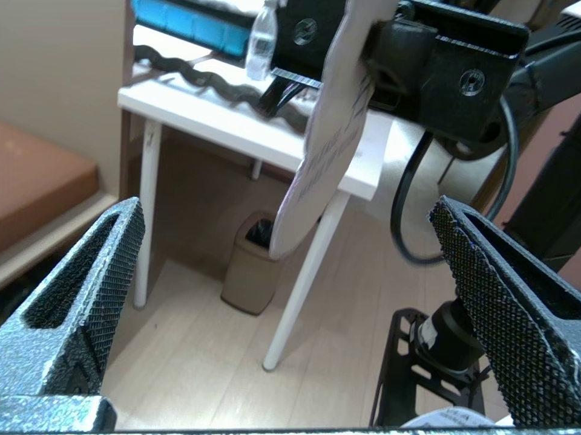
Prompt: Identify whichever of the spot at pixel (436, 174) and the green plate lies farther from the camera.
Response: I'd need a view that shows the green plate, and this one doesn't.

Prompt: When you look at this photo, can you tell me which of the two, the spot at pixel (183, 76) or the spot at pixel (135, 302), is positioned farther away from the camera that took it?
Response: The spot at pixel (135, 302) is more distant.

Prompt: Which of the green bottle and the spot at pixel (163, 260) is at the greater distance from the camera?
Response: The camera can't see the green bottle from here.

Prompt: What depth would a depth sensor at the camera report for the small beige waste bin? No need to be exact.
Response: Approximately 1.3 m.

